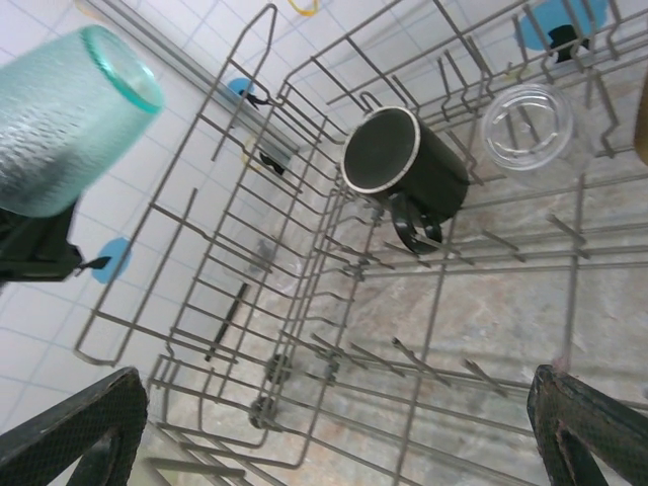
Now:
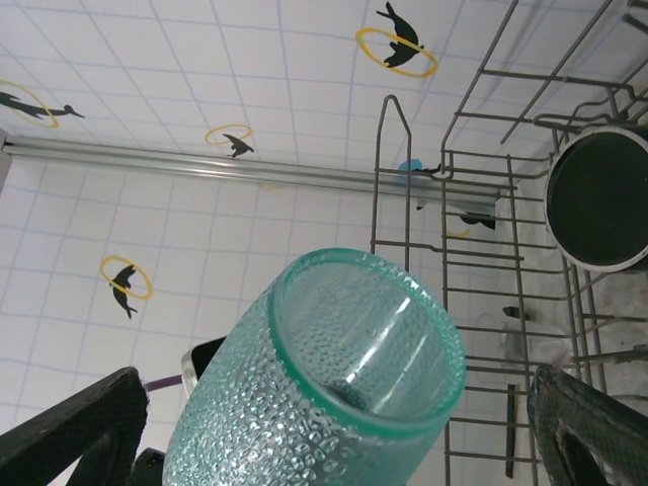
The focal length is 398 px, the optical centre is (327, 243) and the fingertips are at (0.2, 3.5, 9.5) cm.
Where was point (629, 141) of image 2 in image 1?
[410, 119]
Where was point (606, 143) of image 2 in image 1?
[401, 115]
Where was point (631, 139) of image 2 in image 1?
[412, 118]
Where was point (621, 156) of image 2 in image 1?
[402, 126]
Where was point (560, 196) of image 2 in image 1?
[359, 139]
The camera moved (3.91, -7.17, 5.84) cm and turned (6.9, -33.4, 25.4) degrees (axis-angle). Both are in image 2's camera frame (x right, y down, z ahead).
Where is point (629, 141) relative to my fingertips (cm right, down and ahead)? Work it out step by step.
Same point in image 1: (410, 119)
Lens distortion: small
Corrected for the turn = (410, 119) rotated by (-6.9, 33.4, -25.4) degrees = (624, 51)
Parallax in y = 51 - 141 = -90 px
Pixels from centre = 51 - 243 = -192 px
Depth = (focal length × move down - pixels from centre × move ahead) / parallax = (398 × (-7.17) - (-192) × 5.84) / (-90) = (-2853.66 - (-1121.28)) / (-90) = -1732.38 / (-90) = 19.2 cm
Right of the camera ≈ 14.8 cm
Down from the camera ≈ -5.0 cm
From the fingertips = (right, down, depth) - fingertips = (14.8, -5.0, 19.2) - (0.2, 3.5, 9.5) = (14.6, -8.5, 9.7) cm
Between the fingers? no
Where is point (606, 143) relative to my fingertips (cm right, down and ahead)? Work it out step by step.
Same point in image 1: (401, 115)
Lens distortion: small
Corrected for the turn = (401, 115) rotated by (-6.9, 33.4, -25.4) degrees = (609, 55)
Parallax in y = 55 - 143 = -88 px
Pixels from centre = 55 - 243 = -188 px
Depth = (focal length × move down - pixels from centre × move ahead) / parallax = (398 × (-7.17) - (-188) × 5.84) / (-88) = (-2853.66 - (-1097.92)) / (-88) = -1755.74 / (-88) = 20.0 cm
Right of the camera ≈ 14.3 cm
Down from the camera ≈ -5.1 cm
From the fingertips = (right, down, depth) - fingertips = (14.3, -5.1, 20.0) - (0.2, 3.5, 9.5) = (14.1, -8.6, 10.5) cm
Between the fingers? no
